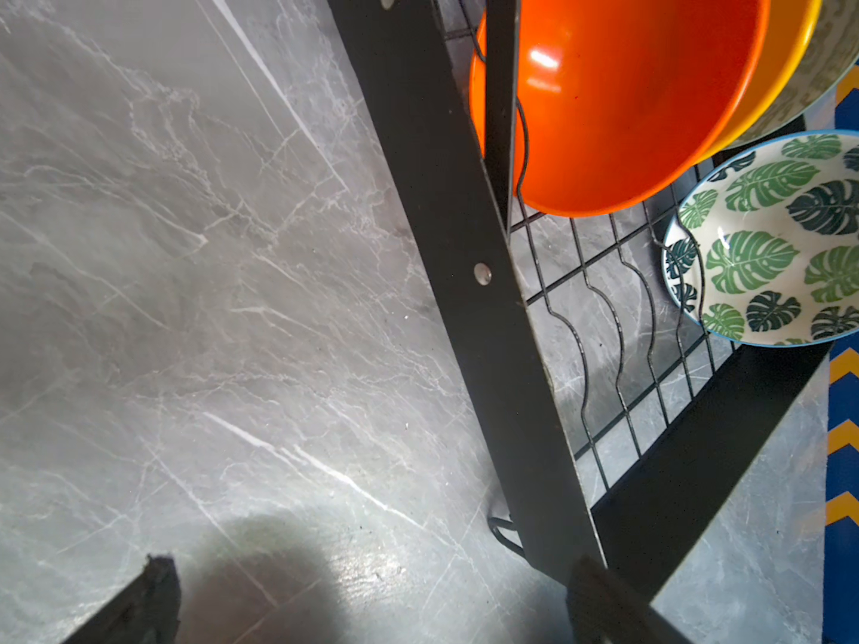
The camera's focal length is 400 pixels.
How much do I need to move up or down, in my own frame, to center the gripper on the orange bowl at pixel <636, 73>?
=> Aligning the fingers with the orange bowl at pixel <636, 73>, as seen in the wrist camera, takes a vertical move of 4.4 inches up.
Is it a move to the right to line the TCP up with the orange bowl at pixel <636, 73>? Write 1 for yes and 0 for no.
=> 1
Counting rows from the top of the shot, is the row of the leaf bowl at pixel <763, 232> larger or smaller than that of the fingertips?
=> The row number is smaller for the leaf bowl at pixel <763, 232>.
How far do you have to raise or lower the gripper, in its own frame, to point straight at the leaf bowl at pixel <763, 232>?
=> The up/down move of the end effector in its own frame that lines it up with the leaf bowl at pixel <763, 232> is 1.2 inches up.
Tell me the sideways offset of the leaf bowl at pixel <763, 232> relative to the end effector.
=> Centering the tool tip on the leaf bowl at pixel <763, 232> calls for a sideways translation of 10.7 inches right.
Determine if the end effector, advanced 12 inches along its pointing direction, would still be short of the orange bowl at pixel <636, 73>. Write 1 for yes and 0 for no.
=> 0
